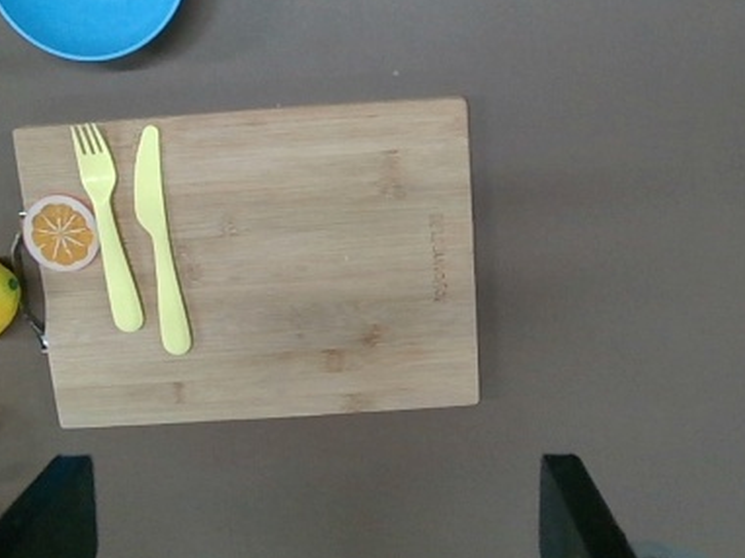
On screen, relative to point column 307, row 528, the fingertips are higher.
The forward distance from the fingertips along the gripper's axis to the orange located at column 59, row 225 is 39 centimetres.
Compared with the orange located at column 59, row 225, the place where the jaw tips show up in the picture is lower.
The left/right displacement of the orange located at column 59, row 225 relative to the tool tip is 22 centimetres left.
